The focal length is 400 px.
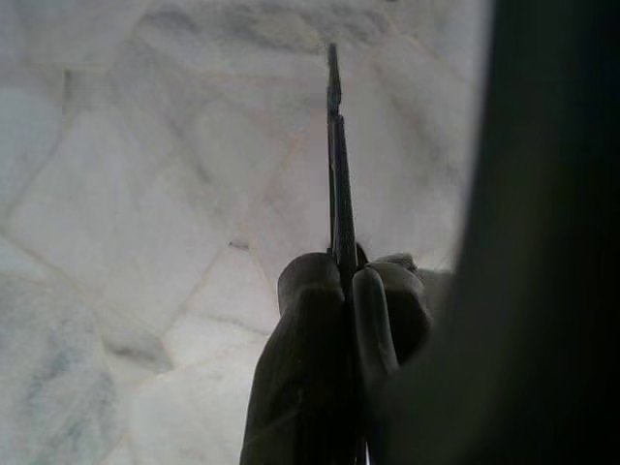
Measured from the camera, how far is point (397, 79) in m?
0.620

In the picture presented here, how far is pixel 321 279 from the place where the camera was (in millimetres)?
83

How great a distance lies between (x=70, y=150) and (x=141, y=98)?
5.72 inches

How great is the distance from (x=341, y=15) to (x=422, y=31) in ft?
0.427

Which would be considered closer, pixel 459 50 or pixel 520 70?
pixel 520 70

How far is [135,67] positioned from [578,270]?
0.702 metres

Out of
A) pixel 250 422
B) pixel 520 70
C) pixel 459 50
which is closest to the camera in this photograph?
pixel 250 422

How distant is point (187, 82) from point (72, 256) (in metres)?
0.340

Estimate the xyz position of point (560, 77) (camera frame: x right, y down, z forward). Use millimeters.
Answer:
(73, -46, 115)

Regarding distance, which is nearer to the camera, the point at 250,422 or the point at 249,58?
the point at 250,422

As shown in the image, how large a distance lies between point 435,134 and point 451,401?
0.621m

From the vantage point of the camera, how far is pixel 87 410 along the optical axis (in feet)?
2.142

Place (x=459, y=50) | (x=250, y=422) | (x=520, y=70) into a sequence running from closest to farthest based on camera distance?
(x=250, y=422) < (x=520, y=70) < (x=459, y=50)

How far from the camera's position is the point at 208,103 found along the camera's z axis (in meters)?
0.629

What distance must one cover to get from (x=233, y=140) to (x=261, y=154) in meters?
0.049

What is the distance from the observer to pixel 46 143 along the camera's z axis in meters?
0.634

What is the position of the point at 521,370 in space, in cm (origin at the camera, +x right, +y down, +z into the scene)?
(3.4, 2.2, 6.4)

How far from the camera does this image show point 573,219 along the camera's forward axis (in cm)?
8.1

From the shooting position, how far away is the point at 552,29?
5.22 inches

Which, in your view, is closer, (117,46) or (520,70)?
(520,70)

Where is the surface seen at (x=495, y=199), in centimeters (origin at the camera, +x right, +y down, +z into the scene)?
(5.5, -1.0, 11.9)

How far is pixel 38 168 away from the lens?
63.6 centimetres

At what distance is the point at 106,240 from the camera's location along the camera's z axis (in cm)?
64.3
